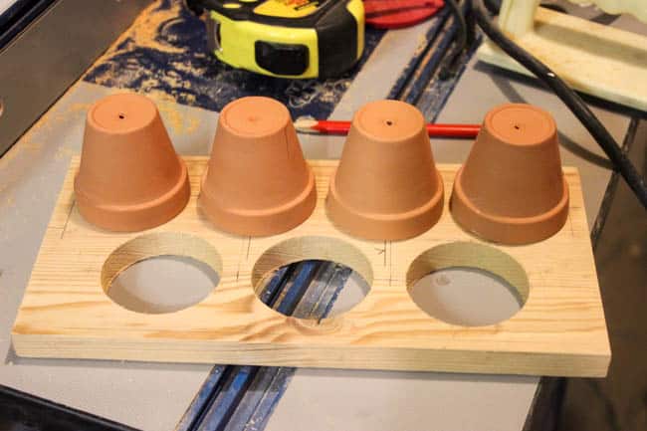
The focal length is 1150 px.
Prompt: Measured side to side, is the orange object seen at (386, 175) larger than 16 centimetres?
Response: No.

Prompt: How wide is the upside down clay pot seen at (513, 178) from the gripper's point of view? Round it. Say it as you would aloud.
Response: Seven centimetres.

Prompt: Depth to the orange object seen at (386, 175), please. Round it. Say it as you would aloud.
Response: Fifty-six centimetres.

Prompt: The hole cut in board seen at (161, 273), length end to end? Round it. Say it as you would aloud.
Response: Six centimetres.

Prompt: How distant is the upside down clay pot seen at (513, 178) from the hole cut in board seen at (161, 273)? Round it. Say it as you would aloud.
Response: Nineteen centimetres.

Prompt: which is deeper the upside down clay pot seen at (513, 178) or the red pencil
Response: The red pencil.

